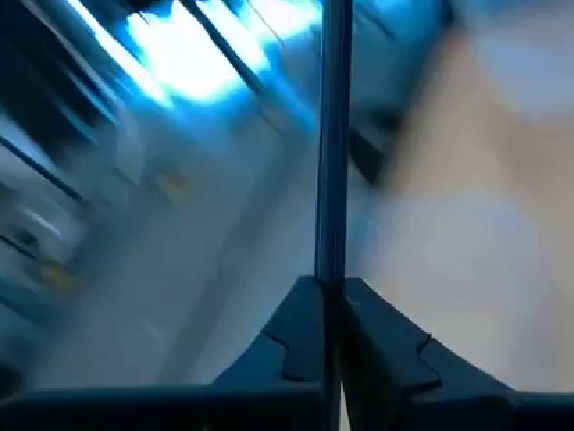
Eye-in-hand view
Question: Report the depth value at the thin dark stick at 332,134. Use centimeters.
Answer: About 10.2 centimeters

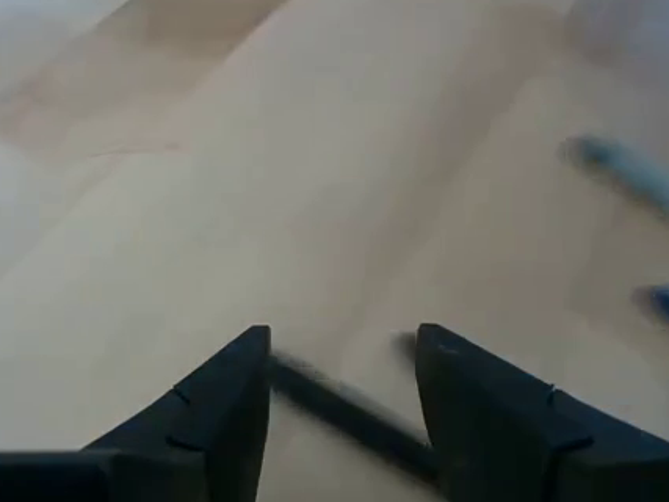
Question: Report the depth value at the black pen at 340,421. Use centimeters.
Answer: About 13.4 centimeters

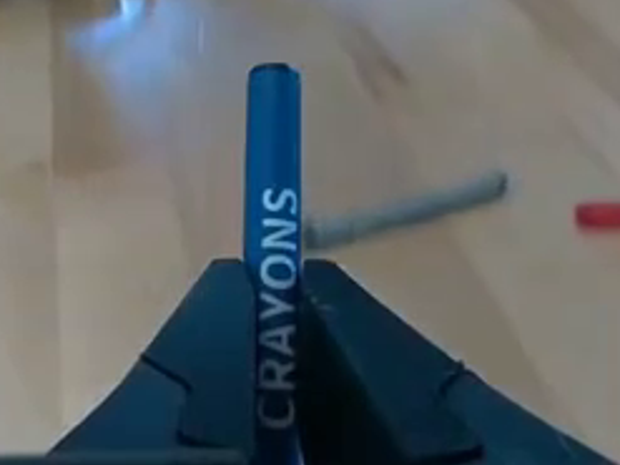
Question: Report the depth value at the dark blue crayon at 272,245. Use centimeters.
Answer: About 10.1 centimeters

